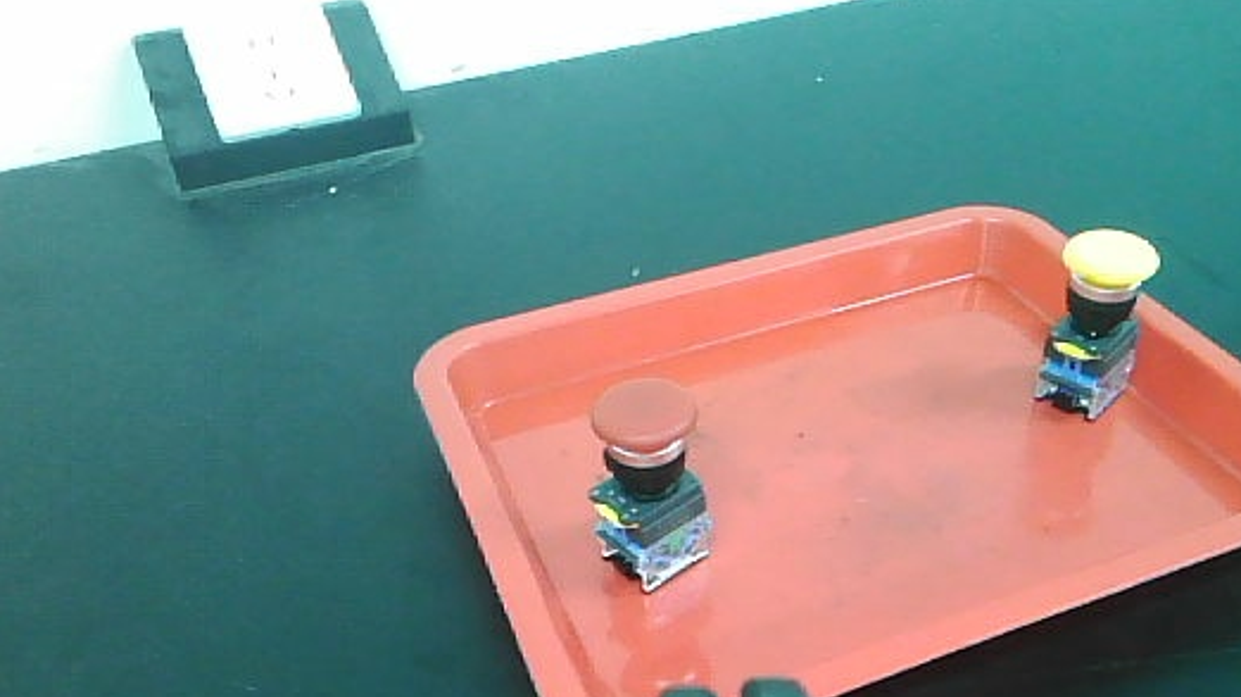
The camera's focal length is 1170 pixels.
From the camera's own point of view, is the tray at 911,510 toward its right or left?
Answer:
right
If the camera were level and pointing due north, would the tray at 911,510 be toward the west or east?
Answer:
east
